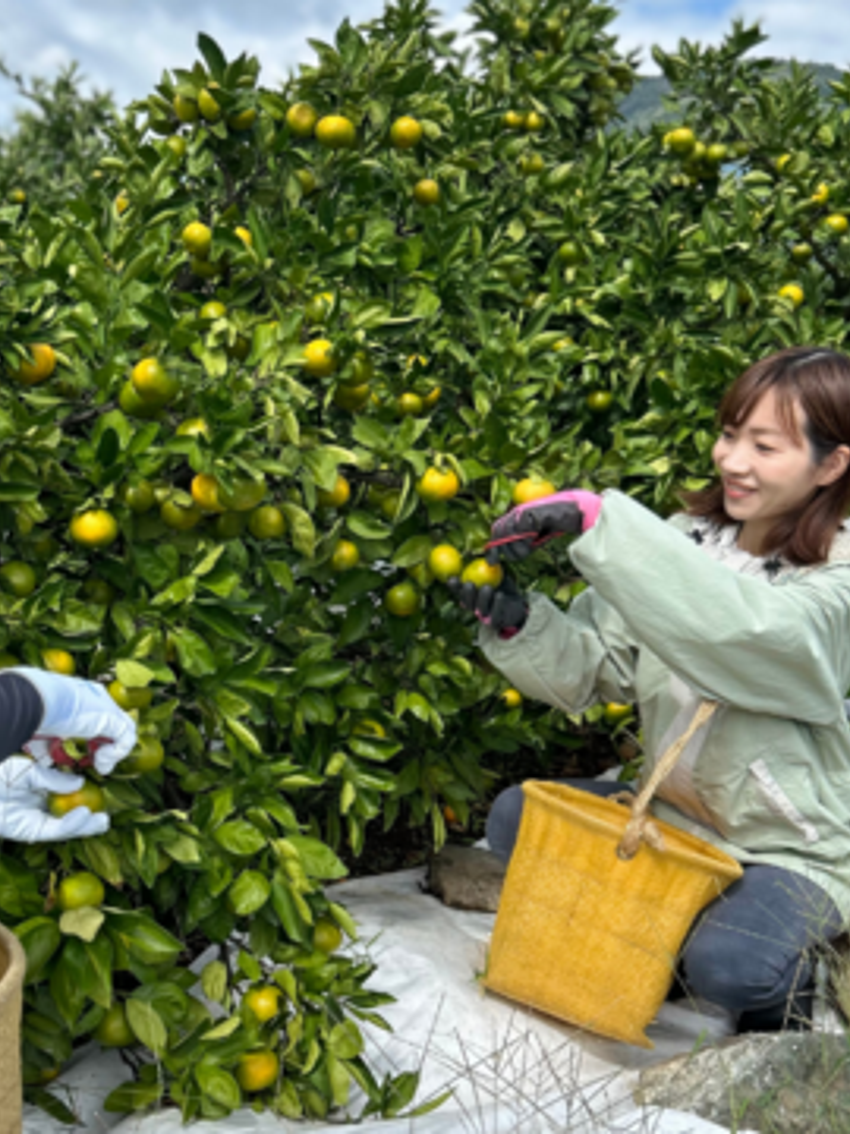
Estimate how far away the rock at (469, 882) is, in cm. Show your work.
Edge pixels: (424, 878), (504, 878)
Actual size ≈ 18.6 cm
Size in the image = 504 - 424 = 80 px
Focal length ≈ 1270 px
Distance from the camera = focal length * actual size / size in the image = 1270 * 18.6 / 80 = 295.3 cm
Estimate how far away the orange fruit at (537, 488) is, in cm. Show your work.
Edge pixels: (512, 498), (554, 484)
Actual size ≈ 7.7 cm
Size in the image = sqrt((554 - 512)^2 + (498 - 484)^2) = 44 px
Distance from the camera = focal length * actual size / size in the image = 1270 * 7.7 / 44 = 222.2 cm
